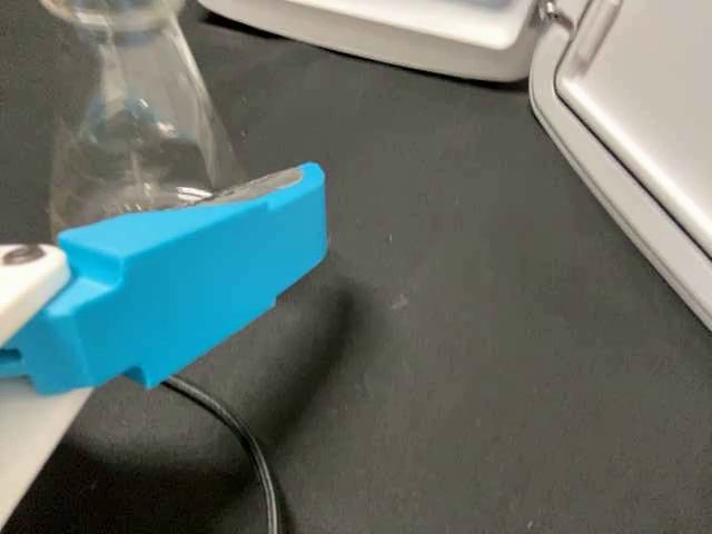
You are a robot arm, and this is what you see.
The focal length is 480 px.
The camera depth at the point at (494,510) is 17.3 cm.
When the point at (671,19) and the point at (453,411) are compared by camera distance, the farther is the point at (671,19).
The camera depth at the point at (664,22) is 24.1 cm.
Between the point at (631,49) and the point at (676,464), the object deeper in the scene is the point at (631,49).
The estimated depth of the point at (205,396) from the camera is 18.4 cm.
The point at (494,510) and the point at (671,19) sit about 24.1 cm from each other.
